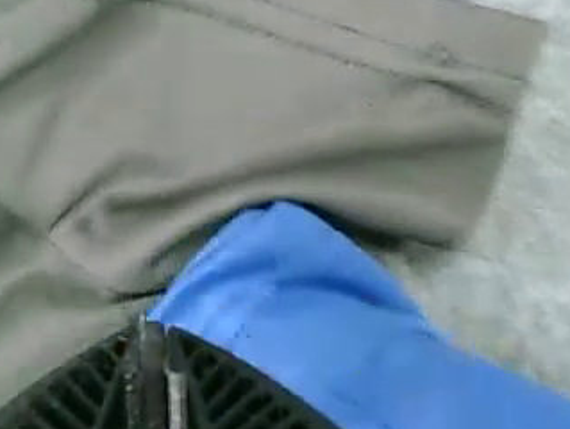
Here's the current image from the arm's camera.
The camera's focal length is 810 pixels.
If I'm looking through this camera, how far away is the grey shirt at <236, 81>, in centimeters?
approximately 15.5 cm

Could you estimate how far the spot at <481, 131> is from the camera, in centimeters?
approximately 17.4 cm

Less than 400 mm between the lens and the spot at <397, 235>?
yes

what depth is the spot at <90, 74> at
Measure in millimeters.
approximately 152 mm

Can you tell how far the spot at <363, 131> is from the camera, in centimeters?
approximately 16.3 cm

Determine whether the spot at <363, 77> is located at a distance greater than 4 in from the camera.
yes

